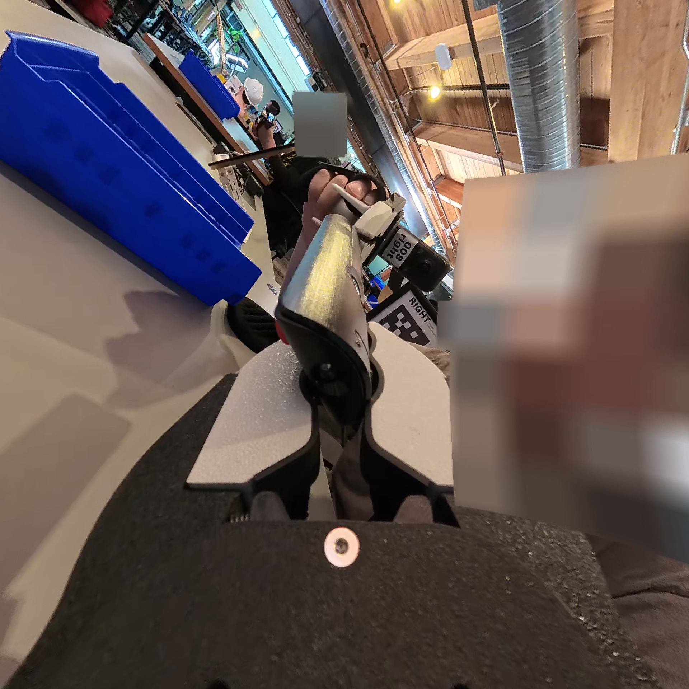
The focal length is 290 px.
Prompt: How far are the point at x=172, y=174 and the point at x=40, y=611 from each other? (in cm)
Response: 54.6 cm

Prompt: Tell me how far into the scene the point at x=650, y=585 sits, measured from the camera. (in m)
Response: 0.258 m

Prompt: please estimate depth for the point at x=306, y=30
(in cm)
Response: 451.6 cm

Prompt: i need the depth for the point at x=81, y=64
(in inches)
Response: 14.1 in

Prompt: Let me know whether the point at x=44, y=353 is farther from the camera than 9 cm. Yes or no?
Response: yes

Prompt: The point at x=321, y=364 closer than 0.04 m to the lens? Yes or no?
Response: no

